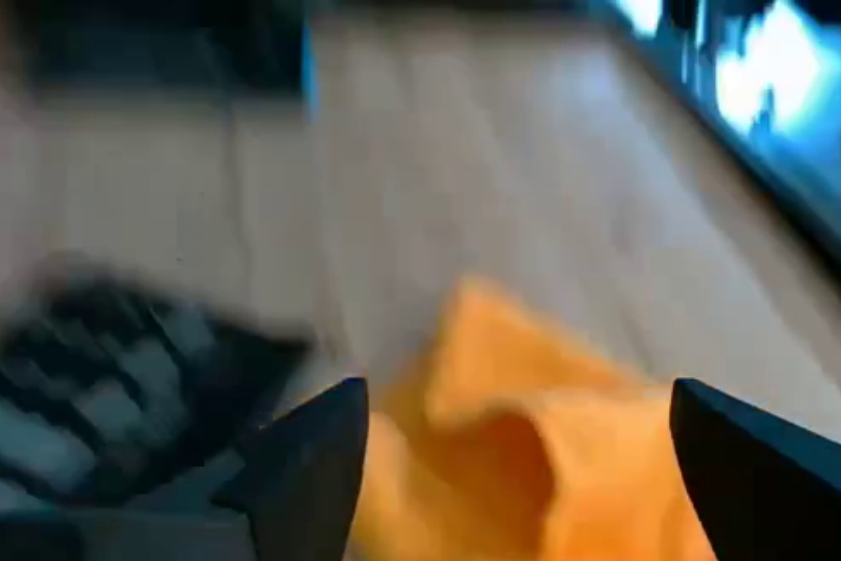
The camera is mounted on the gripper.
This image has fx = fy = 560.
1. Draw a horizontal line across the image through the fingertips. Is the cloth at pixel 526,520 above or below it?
Below.
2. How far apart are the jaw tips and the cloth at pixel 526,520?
4.3 in.
